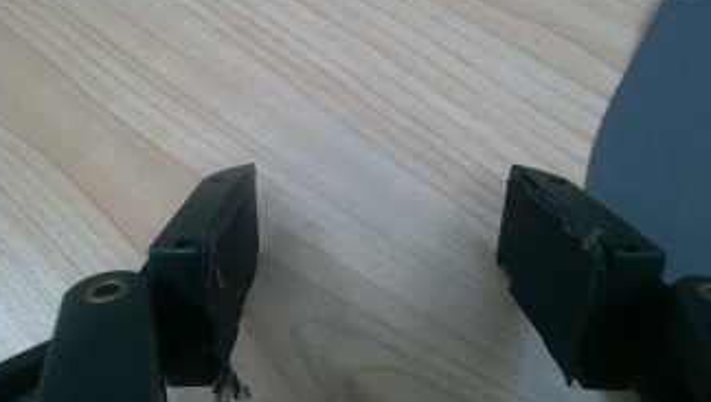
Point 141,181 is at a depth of 12 centimeters.
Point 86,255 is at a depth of 11 centimeters.
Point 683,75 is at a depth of 13 centimeters.
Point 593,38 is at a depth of 15 centimeters.
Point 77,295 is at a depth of 6 centimeters.
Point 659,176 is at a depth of 12 centimeters.
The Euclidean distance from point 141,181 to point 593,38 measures 14 centimeters.
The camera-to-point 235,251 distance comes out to 8 centimeters.
